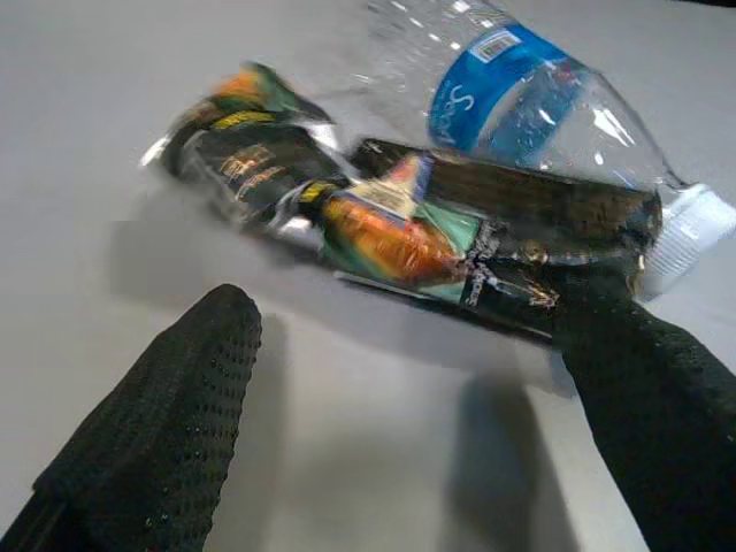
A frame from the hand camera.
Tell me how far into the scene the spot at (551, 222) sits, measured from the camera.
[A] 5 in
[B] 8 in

A

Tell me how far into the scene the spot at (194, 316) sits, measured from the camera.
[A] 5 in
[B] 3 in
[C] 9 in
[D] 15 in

B

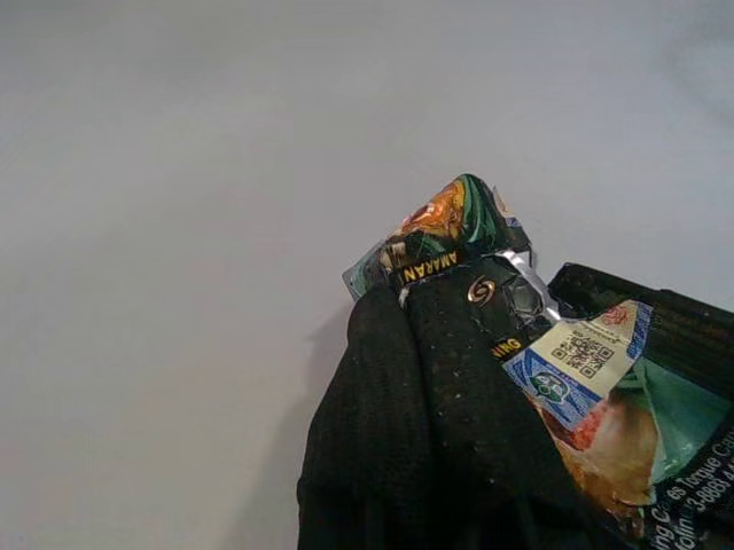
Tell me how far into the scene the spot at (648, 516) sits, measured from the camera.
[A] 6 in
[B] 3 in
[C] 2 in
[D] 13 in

B

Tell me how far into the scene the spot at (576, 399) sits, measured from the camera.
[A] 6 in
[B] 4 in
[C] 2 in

B

